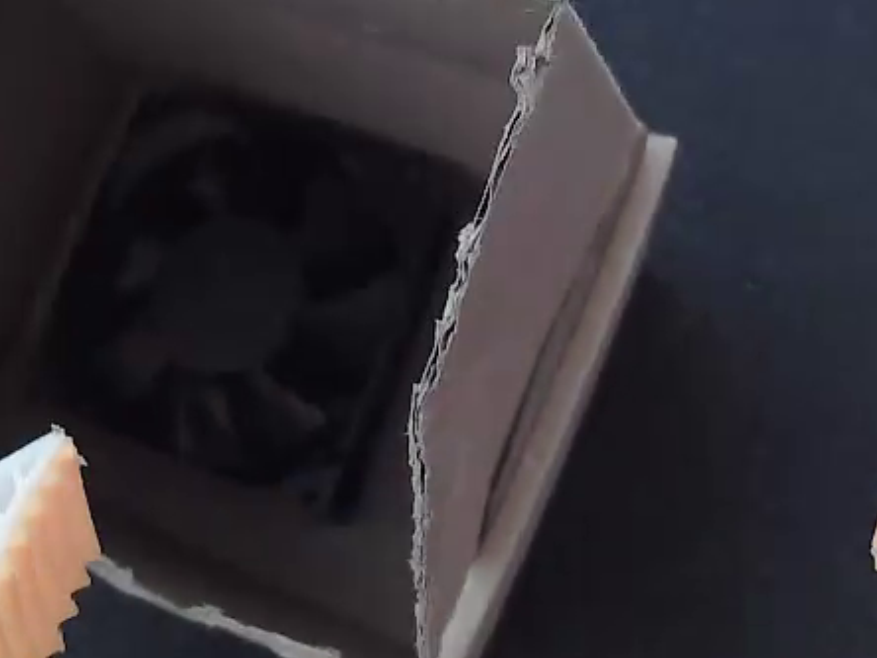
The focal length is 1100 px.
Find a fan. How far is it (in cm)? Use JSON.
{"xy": [249, 281], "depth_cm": 28.0}
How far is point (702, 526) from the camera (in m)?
0.282
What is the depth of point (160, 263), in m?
0.287
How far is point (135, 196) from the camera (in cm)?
29.6
